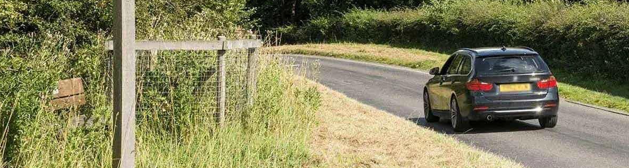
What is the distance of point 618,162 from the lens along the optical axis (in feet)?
38.1

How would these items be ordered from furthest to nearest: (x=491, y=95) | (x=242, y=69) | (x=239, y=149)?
(x=491, y=95) > (x=242, y=69) > (x=239, y=149)

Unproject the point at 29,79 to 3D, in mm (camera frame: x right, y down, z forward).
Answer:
(-2683, -45, 8388)

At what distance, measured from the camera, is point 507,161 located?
10.9 m

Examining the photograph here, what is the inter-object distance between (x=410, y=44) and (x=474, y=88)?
96.1 feet

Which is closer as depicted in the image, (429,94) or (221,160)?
(221,160)

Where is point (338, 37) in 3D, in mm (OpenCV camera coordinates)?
(1490, -2817, 54205)

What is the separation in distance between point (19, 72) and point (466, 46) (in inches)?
1204

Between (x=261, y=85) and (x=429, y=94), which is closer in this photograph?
(x=261, y=85)

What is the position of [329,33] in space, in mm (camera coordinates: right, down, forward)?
(934, -3166, 55810)

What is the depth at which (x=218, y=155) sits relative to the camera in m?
8.93

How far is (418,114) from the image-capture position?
18368 millimetres

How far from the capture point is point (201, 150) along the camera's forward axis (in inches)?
353

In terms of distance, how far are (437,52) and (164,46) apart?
30730 millimetres

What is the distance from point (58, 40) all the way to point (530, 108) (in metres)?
7.91

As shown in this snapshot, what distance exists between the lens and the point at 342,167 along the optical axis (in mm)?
9159

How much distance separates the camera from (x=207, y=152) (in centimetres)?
889

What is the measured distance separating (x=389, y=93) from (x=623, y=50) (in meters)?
6.44

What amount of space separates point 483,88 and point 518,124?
171 cm

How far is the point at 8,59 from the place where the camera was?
10736 mm

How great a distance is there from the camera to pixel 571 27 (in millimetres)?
26751

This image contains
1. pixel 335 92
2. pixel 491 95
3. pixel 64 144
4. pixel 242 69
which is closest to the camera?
pixel 64 144

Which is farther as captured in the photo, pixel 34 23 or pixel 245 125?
pixel 34 23
